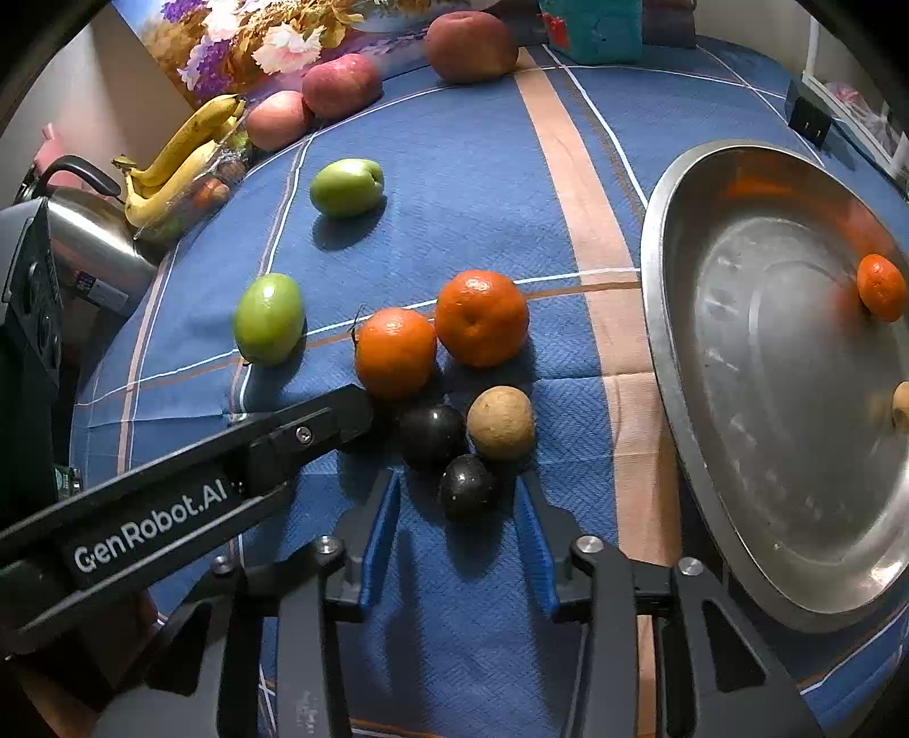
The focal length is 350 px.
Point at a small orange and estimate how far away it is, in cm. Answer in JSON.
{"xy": [481, 308], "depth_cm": 11.7}
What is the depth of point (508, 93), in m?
0.185
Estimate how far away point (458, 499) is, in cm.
11.2
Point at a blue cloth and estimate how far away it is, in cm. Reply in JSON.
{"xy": [455, 654], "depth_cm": 11.2}
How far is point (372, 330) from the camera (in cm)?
12.5
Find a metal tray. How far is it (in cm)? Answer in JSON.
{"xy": [746, 393], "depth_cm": 10.4}
